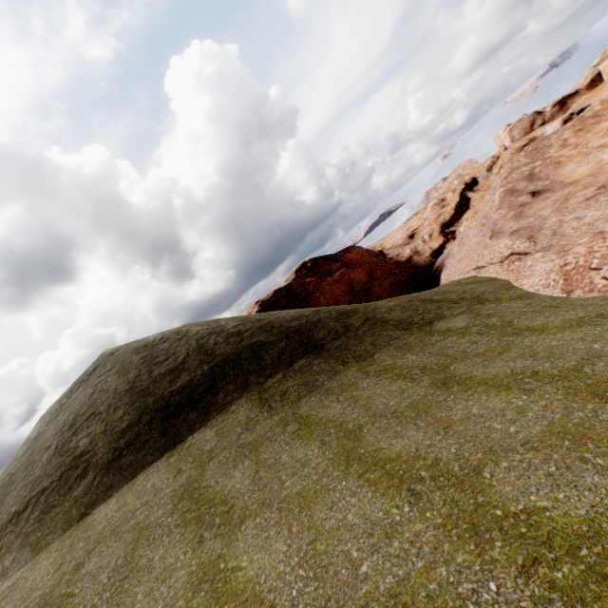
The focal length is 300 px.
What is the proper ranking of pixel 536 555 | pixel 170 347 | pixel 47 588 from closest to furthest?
pixel 536 555 < pixel 47 588 < pixel 170 347

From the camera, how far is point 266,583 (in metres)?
4.18

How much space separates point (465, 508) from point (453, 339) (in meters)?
7.15

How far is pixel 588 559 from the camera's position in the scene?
264 centimetres

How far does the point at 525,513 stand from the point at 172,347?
15.0 meters

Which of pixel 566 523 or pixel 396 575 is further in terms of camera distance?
pixel 396 575

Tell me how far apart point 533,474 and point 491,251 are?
1598 cm

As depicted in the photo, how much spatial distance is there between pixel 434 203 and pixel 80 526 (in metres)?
50.9

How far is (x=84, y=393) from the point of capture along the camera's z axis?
46.5 ft

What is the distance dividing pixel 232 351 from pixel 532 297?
12.0 metres

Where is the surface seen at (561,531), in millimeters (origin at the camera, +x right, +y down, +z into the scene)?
(2525, 2228, 2977)

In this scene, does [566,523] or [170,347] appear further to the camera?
[170,347]

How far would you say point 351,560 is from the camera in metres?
3.84

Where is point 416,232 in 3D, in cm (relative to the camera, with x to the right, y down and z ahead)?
(1708, -1088, 4612)

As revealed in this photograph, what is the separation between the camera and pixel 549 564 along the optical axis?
274cm

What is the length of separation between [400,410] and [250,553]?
4147 millimetres

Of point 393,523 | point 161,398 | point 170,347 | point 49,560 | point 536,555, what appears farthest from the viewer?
point 170,347

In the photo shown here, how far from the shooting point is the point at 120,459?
10188mm

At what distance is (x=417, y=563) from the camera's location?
3410 millimetres

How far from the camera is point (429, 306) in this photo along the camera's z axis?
14.0 metres

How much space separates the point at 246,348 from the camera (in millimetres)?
13414

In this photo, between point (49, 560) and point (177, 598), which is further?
point (49, 560)

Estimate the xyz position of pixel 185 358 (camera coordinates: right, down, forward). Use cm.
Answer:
(-535, 247, 1375)
